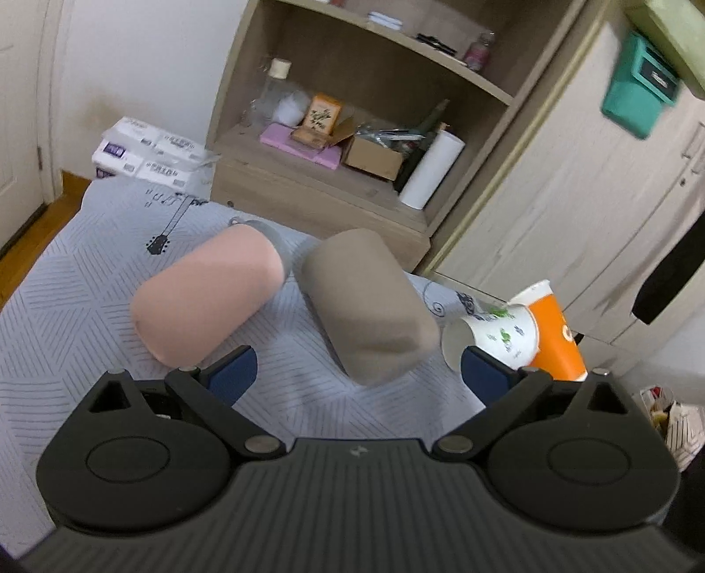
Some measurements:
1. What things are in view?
A black gripper, pink, taupe, orange and leaf-print cups, a patterned cloth, white packages, a shelf with assorted items, a white roll, cabinet doors and a hanging teal item.
2. The small white paper cup at column 498, row 335 nearer to the lens than the point at column 366, row 308? (yes/no)
No.
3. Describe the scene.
A black two-fingered gripper reaches over a pale patterned cloth where several cups lie on their sides. Behind them is a wooden shelf unit holding assorted items, next to pale cabinet doors. White boxes or packets sit near the left edge of the cloth.
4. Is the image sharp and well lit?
The room is evenly lit and mostly clear, though some things, such as those on the shelves, look a little soft.
5. Camera-to-orange cup at column 555, row 335 range? Measure in inches. No need to be exact. Number only.
13
6. Pick the nearer of the spot at column 114, row 286 and the spot at column 173, row 313.
spot at column 173, row 313
